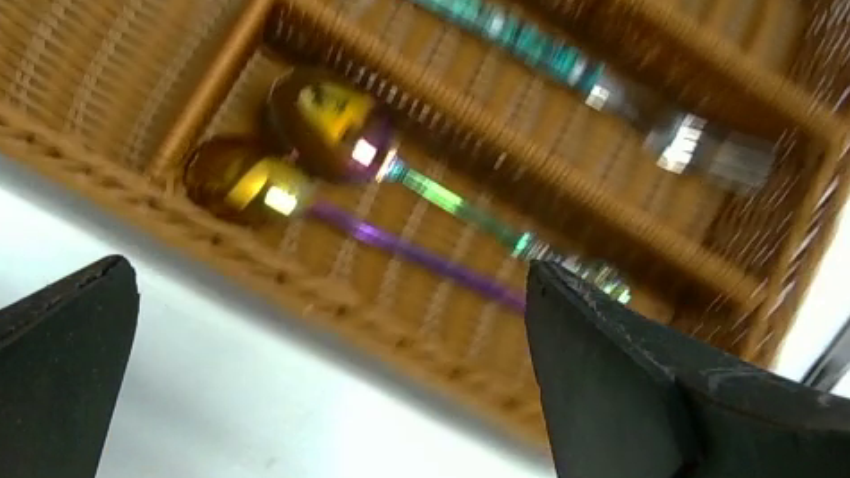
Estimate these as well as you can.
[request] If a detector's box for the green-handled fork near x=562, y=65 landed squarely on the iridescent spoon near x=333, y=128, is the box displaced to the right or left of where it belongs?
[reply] left
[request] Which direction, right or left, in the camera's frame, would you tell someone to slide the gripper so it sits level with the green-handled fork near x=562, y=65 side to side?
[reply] right
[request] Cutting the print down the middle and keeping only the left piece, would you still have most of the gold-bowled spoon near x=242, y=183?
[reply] yes
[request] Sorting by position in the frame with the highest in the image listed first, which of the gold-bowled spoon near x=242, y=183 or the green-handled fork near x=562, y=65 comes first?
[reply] the green-handled fork
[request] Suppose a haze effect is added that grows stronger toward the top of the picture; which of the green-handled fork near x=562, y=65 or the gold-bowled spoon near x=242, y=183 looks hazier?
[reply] the green-handled fork
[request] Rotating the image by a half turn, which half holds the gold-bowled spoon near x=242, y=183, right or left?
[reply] right
